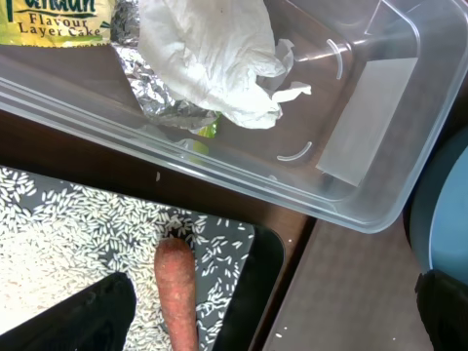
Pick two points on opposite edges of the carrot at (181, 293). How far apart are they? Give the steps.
Real size: about 2.4 cm
Edges: (159, 295), (194, 293)
Size in pixels = sqrt((194 - 159)^2 + (295 - 293)^2) = 35 px
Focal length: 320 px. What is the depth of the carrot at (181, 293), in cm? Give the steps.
Depth = focal length * real size / size in pixels = 320 * 2.4 / 35 = 21.9 cm
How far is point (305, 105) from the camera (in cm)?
24.9
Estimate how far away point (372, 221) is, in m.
0.175
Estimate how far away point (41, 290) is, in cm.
20.9
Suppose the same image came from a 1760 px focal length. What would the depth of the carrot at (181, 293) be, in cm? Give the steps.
Depth = focal length * real size / size in pixels = 1760 * 2.4 / 35 = 120.7 cm
